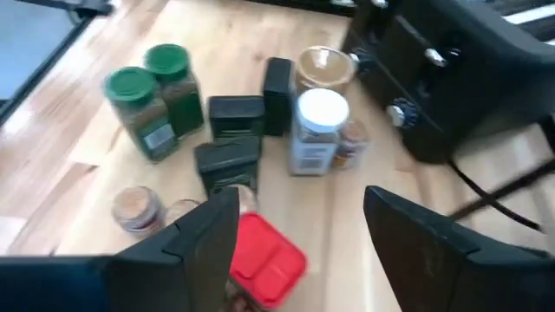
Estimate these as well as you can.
Q: What depth would a depth sensor at the camera report for the spot at (53, 254)?
A: 27.6 cm
Q: How far does the white-lidded jar at (318, 130) lie from the point of view of this shot?
A: 25.9 cm
Q: How far into the scene is the spot at (117, 157), counting from the camera?
A: 33.7 cm
Q: Let me check the distance from the spot at (53, 254) to the spot at (117, 157).
A: 11.7 cm
Q: How far apart are the white-lidded jar at (318, 130) and the spot at (352, 239) in real space, point to point?
A: 13.1 cm
